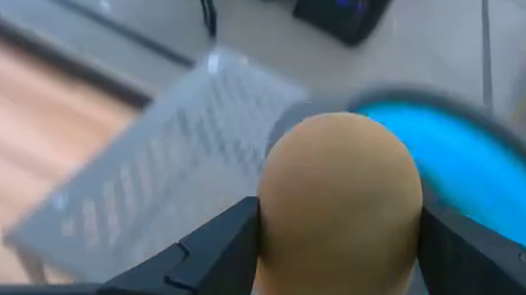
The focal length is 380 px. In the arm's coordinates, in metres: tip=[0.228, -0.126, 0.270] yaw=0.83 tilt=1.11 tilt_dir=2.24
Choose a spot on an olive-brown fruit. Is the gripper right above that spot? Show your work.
Olive-brown fruit: at (338, 239)
Where the gripper would land: (345, 211)
Gap right in the picture ≈ -0.007 m
Gap up in the picture ≈ -0.016 m
Picture right, in the arm's axes = (cos(yaw), sin(yaw)) = (cos(0.83), sin(0.83)) = (0.675, 0.738)
Picture up, in the arm's axes = (-sin(yaw), cos(yaw)) = (-0.738, 0.675)
Move = gap right * picture right + gap up * picture up = -0.007 * (0.675, 0.738) + (-0.016) * (-0.738, 0.675) = (0.007, -0.016) m
Target = tip + move = (0.228, -0.126) + (0.007, -0.016) = (0.235, -0.142) m
Length of the move = sqrt(0.007^2 + (-0.016)^2) = 0.017 m
Lined up (within 0.02 m)? 0.017 < 0.02, so yes
